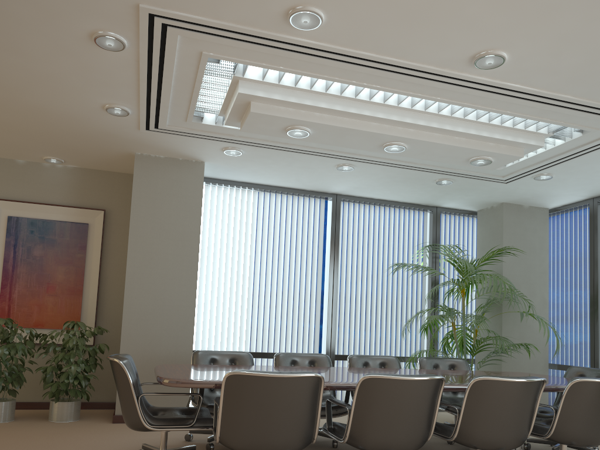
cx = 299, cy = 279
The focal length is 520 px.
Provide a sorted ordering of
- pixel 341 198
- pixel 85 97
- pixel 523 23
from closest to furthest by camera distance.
1. pixel 523 23
2. pixel 85 97
3. pixel 341 198

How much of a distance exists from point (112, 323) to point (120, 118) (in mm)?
2756

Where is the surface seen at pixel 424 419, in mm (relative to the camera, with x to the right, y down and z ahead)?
(842, 942, 3494)

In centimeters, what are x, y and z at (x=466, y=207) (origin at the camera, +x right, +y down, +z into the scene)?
(250, -109, 778)

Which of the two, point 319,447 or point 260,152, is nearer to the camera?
point 319,447

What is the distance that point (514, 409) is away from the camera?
3.65 metres

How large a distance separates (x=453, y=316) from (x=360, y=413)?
3252 millimetres

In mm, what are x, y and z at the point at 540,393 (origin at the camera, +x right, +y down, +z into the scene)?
(1782, 841, 3828)

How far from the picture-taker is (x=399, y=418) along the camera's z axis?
3.40m

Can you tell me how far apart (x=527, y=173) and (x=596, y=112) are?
1.70 metres

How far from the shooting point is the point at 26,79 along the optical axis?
4.21m

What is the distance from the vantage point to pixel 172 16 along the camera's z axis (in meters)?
3.22

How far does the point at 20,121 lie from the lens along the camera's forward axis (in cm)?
513

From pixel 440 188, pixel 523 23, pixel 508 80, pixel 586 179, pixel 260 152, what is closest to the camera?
pixel 523 23

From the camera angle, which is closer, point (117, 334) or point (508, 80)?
point (508, 80)

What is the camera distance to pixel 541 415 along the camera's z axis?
16.5ft

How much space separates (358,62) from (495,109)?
1.41m

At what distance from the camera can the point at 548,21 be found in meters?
3.12

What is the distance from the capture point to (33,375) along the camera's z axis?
20.6ft

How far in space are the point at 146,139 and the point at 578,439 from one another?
4876 mm

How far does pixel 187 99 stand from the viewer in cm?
445

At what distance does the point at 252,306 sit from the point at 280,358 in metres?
1.66

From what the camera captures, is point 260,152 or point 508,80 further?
point 260,152
